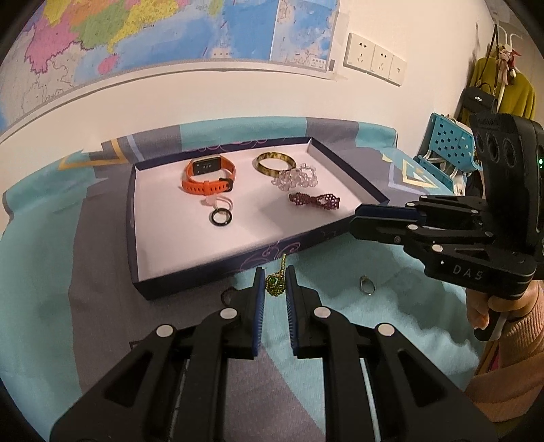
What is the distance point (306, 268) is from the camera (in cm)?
19.5

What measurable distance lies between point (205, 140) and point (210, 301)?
0.28 metres

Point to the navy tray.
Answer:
[190,282]

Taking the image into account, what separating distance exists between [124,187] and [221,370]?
280 millimetres

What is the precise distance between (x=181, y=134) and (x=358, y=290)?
0.34 m

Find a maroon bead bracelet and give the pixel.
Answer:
(316, 201)

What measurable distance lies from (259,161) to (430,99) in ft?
2.58

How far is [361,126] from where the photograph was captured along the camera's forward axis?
480 mm

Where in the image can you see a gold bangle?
(273, 163)

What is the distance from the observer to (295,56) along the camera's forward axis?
0.31m

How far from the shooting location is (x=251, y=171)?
0.29m

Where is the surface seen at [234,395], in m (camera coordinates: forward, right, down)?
(0.106, -0.027, 0.124)

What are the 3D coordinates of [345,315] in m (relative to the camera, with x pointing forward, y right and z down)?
(0.164, 0.065, 0.085)

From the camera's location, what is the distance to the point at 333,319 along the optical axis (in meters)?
0.07

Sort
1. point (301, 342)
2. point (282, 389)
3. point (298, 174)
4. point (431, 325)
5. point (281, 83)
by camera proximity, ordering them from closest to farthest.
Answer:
point (301, 342), point (282, 389), point (431, 325), point (298, 174), point (281, 83)

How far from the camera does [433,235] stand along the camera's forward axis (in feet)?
0.34

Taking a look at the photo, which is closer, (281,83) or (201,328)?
(201,328)

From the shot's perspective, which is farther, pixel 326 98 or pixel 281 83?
pixel 326 98

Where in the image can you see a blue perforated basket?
(448,149)

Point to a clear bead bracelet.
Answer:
(294, 178)

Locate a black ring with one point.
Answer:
(221, 217)

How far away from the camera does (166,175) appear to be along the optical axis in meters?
0.26

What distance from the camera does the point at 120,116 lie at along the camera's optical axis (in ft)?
0.80
